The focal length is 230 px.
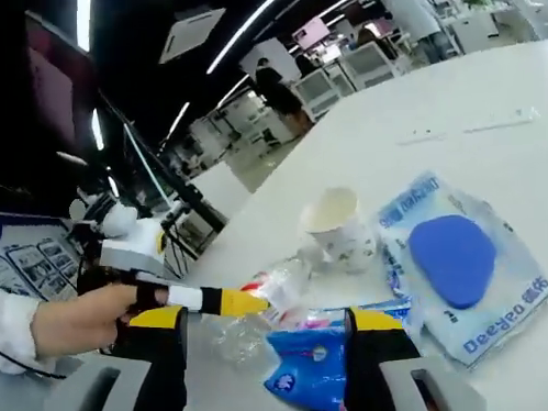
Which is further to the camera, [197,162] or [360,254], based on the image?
[197,162]

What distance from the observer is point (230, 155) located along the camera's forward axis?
4824 mm

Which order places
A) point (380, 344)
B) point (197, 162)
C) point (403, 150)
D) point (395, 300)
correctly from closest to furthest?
point (380, 344) < point (395, 300) < point (403, 150) < point (197, 162)

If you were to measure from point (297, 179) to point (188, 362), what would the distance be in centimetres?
47.4

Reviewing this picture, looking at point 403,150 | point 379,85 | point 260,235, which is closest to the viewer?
point 403,150

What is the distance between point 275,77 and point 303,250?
334.6cm

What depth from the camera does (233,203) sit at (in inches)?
81.91

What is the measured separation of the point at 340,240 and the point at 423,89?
59.6cm

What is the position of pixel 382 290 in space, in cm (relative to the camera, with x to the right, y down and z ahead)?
(11.0, 8.5, 20.5)

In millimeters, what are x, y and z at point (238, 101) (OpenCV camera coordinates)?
(-735, -2237, 4617)

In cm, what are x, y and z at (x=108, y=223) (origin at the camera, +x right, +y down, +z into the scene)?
(-17.8, 1.9, 20.4)

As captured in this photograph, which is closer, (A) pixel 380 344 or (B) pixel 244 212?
(A) pixel 380 344

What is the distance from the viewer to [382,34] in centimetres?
216.5

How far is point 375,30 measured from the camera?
216.0cm

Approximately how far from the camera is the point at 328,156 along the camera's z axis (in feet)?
1.862

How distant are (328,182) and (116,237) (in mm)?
386

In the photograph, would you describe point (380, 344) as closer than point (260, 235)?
Yes

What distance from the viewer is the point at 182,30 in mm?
2166

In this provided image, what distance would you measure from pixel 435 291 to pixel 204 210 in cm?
66.5

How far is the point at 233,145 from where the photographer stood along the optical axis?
15.837 ft

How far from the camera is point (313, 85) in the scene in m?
2.452

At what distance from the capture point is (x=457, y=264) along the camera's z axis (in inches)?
6.09

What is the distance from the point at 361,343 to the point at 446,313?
0.426 ft
